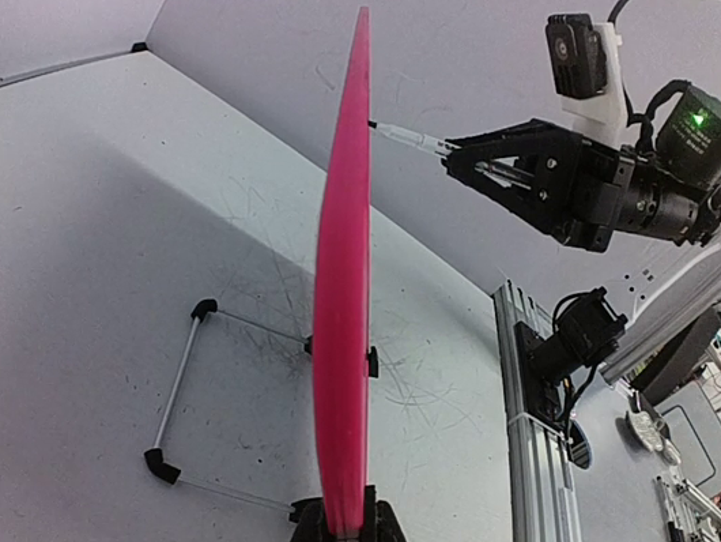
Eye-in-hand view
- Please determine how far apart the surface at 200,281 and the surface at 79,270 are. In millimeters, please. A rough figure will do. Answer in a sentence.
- As the crow flies, the surface at 200,281 to the surface at 79,270 is 106 mm.
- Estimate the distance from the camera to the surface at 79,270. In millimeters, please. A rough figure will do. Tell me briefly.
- The depth of the surface at 79,270 is 305 mm.
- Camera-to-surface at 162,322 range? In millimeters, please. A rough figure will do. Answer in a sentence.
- The range from the camera to the surface at 162,322 is 326 mm.
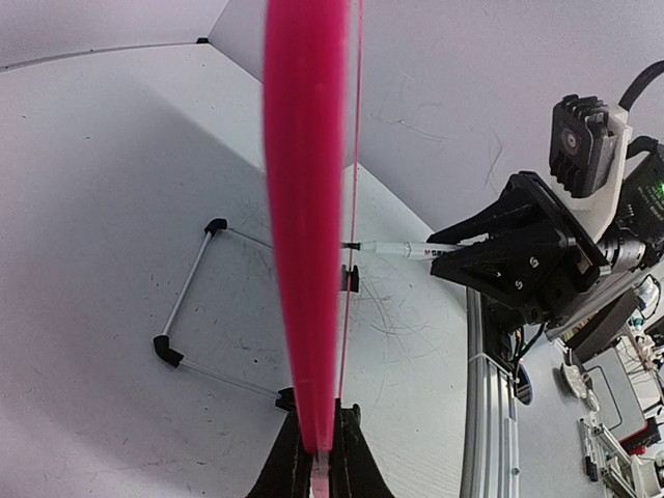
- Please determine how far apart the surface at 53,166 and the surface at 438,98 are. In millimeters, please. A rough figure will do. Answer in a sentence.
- As the crow flies, the surface at 53,166 to the surface at 438,98 is 612 mm.
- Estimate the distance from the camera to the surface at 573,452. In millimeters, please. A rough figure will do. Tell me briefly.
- The depth of the surface at 573,452 is 486 mm.
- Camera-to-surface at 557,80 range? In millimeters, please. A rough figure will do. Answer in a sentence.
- The range from the camera to the surface at 557,80 is 506 mm.
